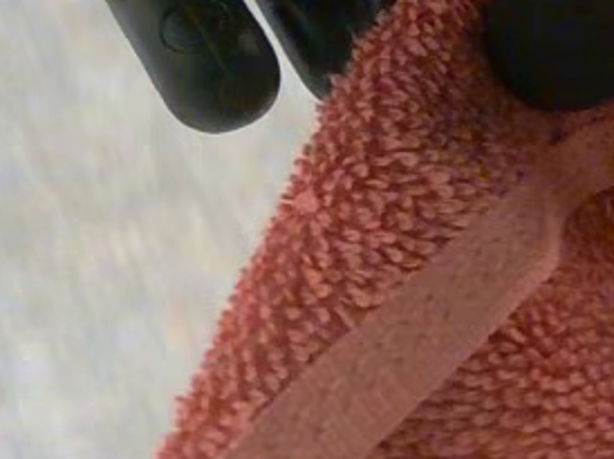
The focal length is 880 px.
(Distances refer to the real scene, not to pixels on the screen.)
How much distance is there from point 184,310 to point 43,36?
23.5cm

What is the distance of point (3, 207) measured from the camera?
2.328 feet

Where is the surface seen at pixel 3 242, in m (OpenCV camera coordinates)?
(-0.225, 0.007, 0.714)

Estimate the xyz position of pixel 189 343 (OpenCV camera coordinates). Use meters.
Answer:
(-0.089, 0.088, 0.731)

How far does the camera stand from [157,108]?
70.2 centimetres

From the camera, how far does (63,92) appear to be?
69.8cm

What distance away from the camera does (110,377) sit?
0.733m

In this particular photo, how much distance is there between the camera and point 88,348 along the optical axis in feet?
2.390

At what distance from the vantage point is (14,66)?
2.275 feet

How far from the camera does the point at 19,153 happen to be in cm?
70.4

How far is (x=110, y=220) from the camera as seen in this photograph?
28.11 inches

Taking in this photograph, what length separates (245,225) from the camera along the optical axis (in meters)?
0.720

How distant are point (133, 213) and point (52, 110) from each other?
99 mm

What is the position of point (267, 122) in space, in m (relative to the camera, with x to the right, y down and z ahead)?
(-0.030, -0.086, 0.707)
